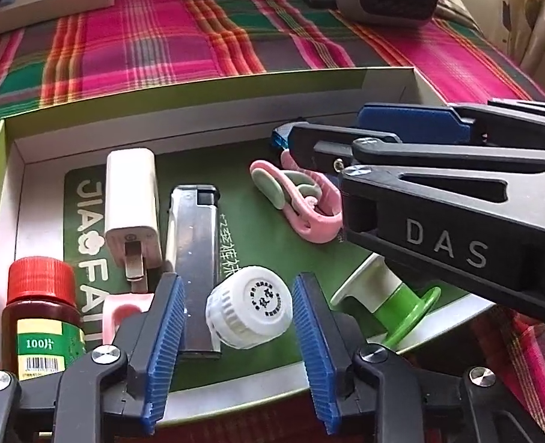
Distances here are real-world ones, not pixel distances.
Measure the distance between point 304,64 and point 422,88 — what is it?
95mm

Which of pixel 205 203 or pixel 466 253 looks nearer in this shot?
pixel 466 253

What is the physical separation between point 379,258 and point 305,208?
0.041 m

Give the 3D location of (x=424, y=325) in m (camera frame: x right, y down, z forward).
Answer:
(0.069, 0.047, 0.152)

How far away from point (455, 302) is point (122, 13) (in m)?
0.343

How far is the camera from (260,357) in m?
0.136

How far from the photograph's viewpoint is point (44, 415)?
62mm

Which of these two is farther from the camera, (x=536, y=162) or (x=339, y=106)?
(x=339, y=106)

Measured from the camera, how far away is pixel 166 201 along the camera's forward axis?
0.169 meters

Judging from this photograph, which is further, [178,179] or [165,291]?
[178,179]

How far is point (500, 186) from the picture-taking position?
7.0cm

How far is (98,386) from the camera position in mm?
67

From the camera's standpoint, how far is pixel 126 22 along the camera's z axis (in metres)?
0.271

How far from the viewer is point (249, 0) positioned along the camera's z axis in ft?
1.052

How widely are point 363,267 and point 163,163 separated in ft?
0.369

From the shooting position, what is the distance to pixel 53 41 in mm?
245

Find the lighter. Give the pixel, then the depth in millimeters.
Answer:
(194, 255), 145 millimeters

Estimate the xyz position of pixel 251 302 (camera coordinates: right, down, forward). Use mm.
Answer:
(-7, 27, 122)

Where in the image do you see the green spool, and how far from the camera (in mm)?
(393,303), 130 mm

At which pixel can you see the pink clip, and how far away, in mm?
[306,201], 160 mm

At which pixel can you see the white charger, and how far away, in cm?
(133, 201), 12.8 cm

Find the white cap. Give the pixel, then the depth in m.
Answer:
[250,307], 0.121 m

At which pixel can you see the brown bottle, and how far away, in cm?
[42,321], 9.9 cm
